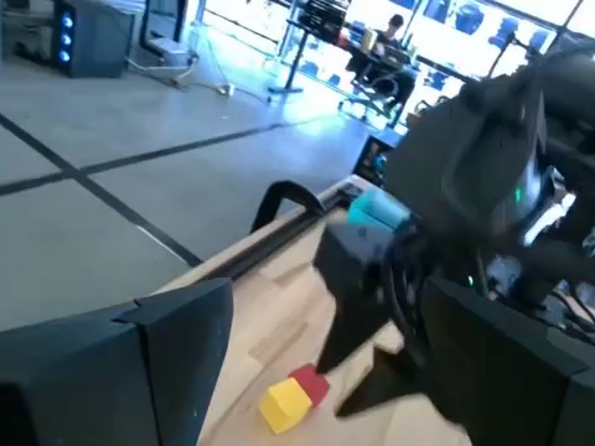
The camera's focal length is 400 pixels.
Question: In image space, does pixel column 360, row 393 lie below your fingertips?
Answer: Yes.

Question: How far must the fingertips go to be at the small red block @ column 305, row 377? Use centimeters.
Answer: It's 29.0 centimeters.

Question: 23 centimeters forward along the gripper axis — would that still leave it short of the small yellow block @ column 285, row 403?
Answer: No.

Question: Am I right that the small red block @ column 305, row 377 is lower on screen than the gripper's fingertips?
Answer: Yes.

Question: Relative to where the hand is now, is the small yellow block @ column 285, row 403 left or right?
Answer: Confirmed: left.

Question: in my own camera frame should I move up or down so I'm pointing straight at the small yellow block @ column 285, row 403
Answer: Down in the wrist-cam view.

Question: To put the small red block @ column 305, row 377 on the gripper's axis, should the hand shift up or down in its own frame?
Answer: Move the gripper down.

